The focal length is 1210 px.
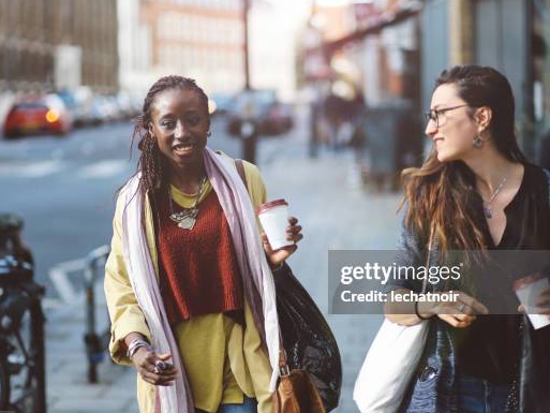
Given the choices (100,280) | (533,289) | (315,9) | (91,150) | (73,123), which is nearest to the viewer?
(533,289)

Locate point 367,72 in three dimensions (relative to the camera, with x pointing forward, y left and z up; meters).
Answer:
(46.92, -3.58, 5.20)

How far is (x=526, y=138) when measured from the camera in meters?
12.0

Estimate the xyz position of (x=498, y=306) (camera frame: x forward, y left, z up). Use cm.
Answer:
(310, -57, -26)

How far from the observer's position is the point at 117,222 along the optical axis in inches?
131

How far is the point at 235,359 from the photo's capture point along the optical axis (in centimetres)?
328

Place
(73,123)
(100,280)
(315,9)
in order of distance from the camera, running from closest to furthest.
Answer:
(100,280)
(315,9)
(73,123)

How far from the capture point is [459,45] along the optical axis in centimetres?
1328

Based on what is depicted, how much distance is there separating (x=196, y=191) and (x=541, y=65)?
9.03 m

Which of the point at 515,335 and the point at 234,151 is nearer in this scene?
the point at 515,335

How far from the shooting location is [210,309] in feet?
10.8

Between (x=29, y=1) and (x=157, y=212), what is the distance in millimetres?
63272

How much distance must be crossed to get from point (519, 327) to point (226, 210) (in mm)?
836

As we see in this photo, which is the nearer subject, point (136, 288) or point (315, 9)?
point (136, 288)

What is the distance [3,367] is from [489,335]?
2.99 meters

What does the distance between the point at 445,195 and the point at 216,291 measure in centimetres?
67

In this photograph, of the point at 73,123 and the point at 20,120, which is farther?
the point at 73,123

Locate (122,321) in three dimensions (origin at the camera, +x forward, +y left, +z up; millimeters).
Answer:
(3227, 407, -307)

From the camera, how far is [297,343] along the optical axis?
334cm

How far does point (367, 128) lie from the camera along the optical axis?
19.6m

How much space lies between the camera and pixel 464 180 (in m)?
3.23

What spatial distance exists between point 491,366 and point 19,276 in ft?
11.3

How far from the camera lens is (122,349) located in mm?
3252
